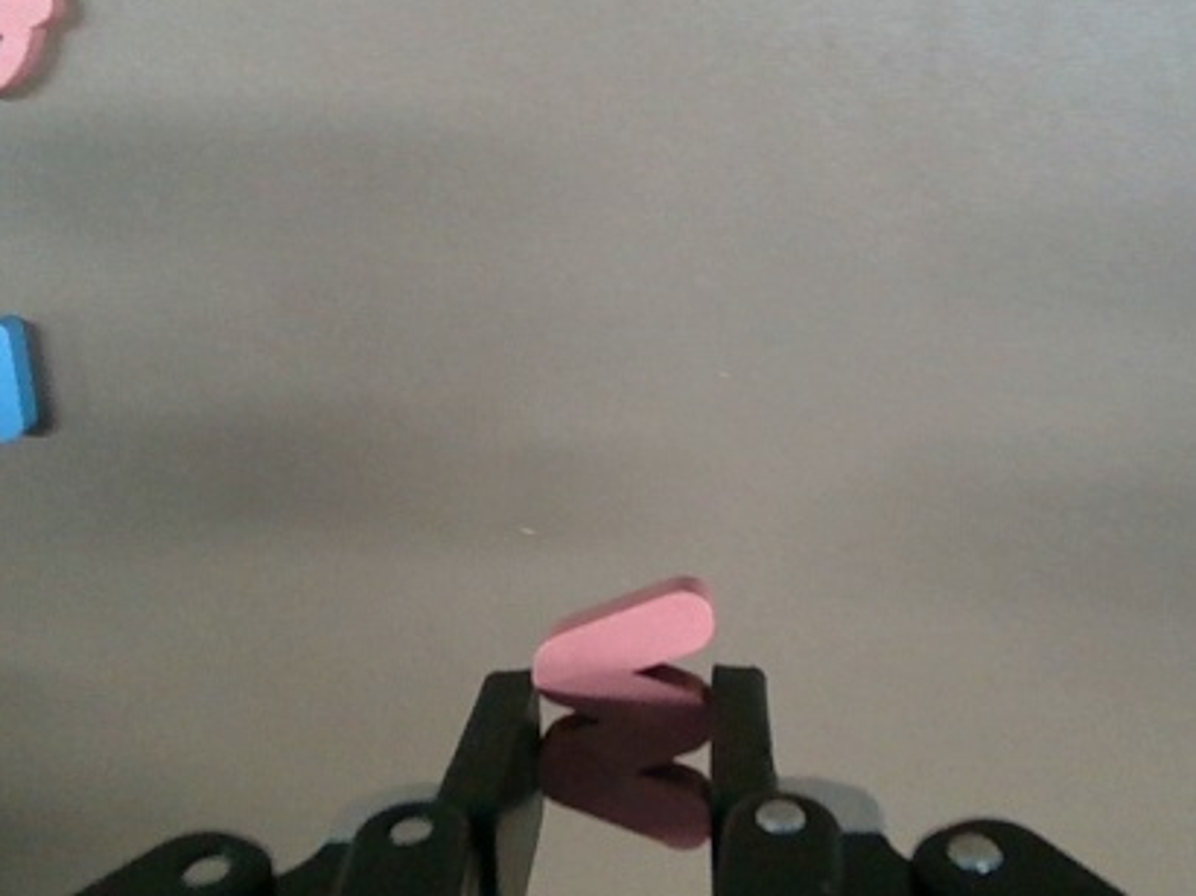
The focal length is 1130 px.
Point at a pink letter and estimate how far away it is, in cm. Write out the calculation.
Pixel: (622, 640)
Edges: (619, 825), (625, 595)
Size in pixels = √((625 − 619)² + (825 − 595)²) = 230 px
Physical size ≈ 3.2 cm
Distance from the camera = focal length × physical size / size in pixels = 1130 × 3.2 / 230 = 15.7 cm
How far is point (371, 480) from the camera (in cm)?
30.9
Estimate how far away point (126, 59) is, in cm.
28.0
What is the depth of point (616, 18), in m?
0.286
